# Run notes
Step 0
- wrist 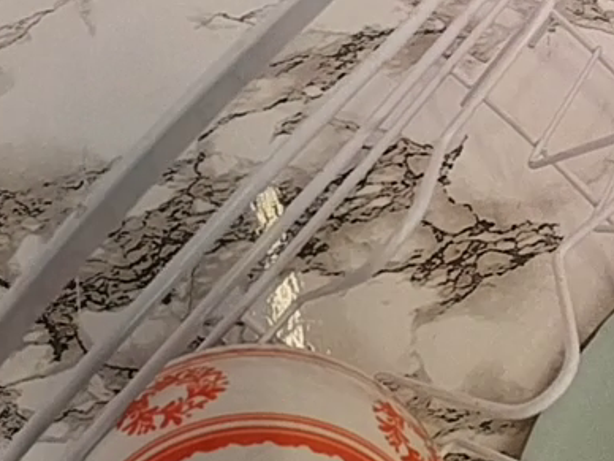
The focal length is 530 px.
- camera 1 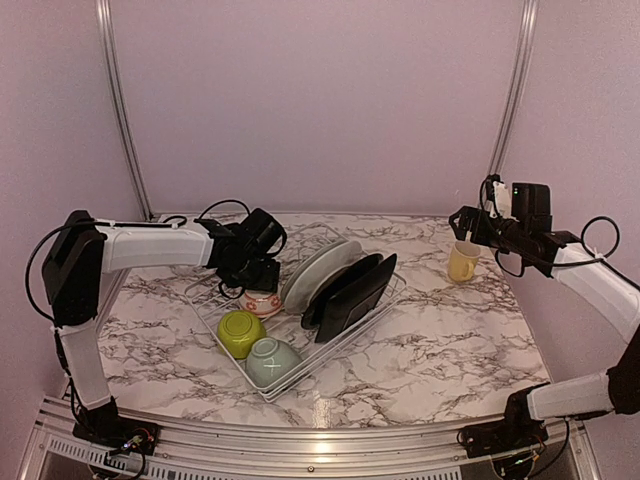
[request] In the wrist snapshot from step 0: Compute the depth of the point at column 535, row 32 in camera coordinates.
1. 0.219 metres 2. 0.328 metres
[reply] 1
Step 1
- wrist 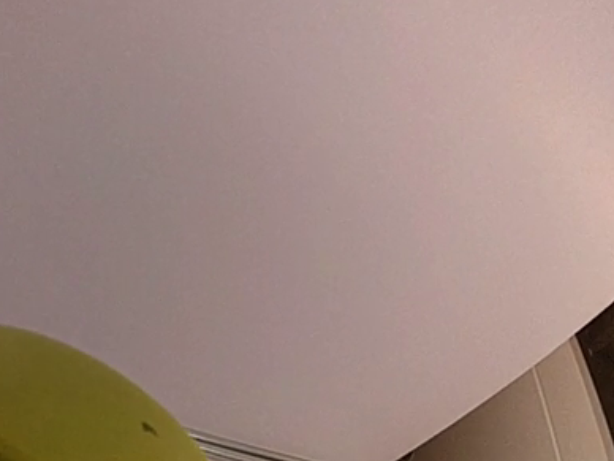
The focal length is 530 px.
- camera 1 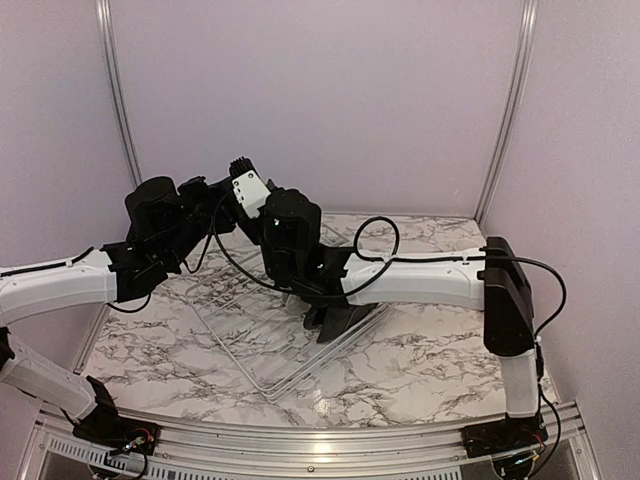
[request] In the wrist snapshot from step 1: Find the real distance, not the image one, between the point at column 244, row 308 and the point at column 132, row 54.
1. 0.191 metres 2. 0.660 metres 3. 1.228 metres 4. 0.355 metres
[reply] 4
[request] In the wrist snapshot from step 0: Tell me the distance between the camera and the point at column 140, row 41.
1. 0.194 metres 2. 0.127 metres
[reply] 1
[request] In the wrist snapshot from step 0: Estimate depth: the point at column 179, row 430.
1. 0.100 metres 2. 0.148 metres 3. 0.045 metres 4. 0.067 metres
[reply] 1
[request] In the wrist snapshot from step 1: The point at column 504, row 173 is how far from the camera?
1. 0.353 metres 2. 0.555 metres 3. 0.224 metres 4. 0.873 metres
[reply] 2
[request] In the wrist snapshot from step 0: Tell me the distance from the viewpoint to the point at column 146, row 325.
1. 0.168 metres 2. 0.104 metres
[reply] 1
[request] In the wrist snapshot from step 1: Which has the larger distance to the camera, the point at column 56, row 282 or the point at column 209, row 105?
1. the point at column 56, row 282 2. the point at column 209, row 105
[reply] 1
